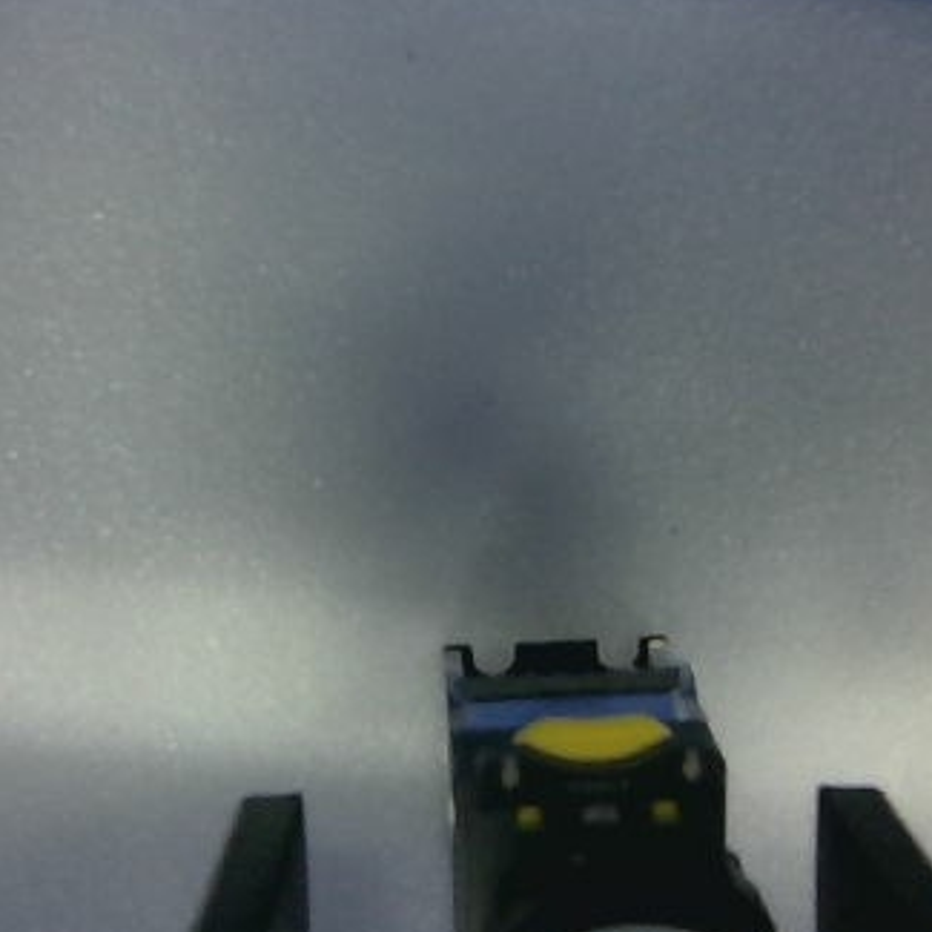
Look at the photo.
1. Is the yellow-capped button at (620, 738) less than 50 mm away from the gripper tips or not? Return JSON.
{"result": true}
